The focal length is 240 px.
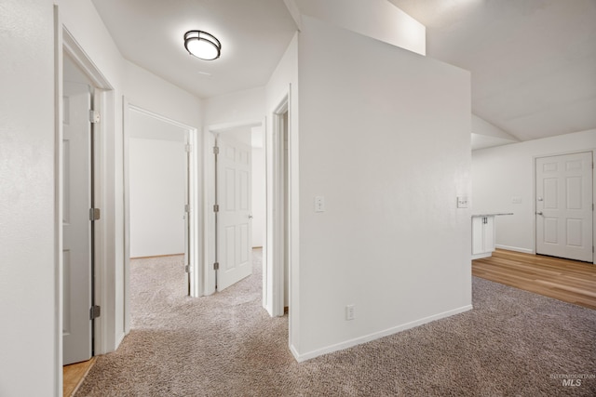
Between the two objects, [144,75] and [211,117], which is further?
[211,117]

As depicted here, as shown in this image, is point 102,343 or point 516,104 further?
point 516,104

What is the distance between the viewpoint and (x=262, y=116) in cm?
266

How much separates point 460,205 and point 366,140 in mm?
1360

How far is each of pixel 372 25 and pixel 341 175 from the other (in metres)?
1.82

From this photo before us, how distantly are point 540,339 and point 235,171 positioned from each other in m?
3.59

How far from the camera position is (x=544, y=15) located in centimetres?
261

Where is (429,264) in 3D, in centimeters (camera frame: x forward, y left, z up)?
(229, -128, -64)

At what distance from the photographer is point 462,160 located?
2.49 metres

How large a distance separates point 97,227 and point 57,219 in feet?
2.42

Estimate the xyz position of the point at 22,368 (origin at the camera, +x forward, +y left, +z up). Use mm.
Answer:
(917, 1072, -664)

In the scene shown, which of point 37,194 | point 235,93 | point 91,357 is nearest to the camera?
point 37,194

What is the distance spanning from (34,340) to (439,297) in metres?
2.87

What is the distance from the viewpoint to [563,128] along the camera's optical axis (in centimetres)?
442

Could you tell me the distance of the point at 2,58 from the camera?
0.82 meters

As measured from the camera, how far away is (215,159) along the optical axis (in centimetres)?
298

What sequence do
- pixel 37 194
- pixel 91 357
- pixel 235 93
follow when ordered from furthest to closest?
pixel 235 93 → pixel 91 357 → pixel 37 194

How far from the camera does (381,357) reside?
1.77 meters

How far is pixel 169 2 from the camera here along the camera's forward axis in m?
1.48

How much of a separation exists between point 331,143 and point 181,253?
468 centimetres

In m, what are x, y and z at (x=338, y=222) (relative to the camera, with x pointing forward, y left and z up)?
(1.88, -0.32, -0.19)

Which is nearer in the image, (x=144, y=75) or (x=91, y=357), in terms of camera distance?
(x=91, y=357)

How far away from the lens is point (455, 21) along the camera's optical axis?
2.78 m
